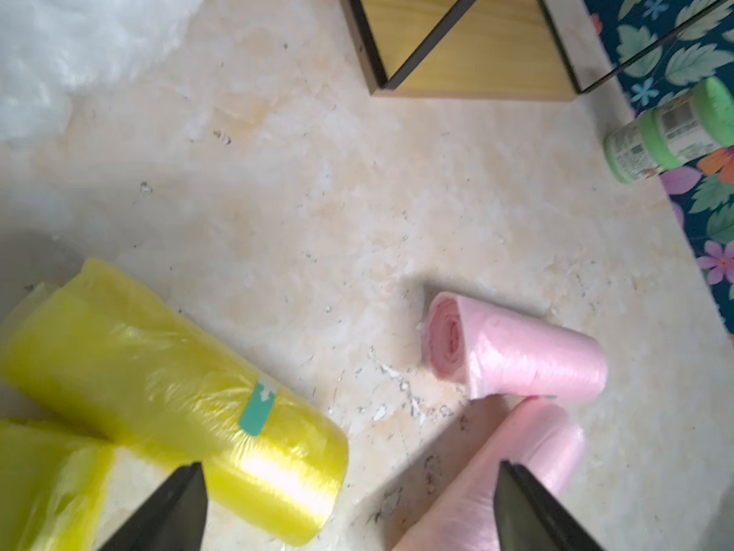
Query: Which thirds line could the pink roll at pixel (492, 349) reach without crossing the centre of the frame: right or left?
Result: Right
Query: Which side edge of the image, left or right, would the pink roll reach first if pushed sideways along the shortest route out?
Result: Right
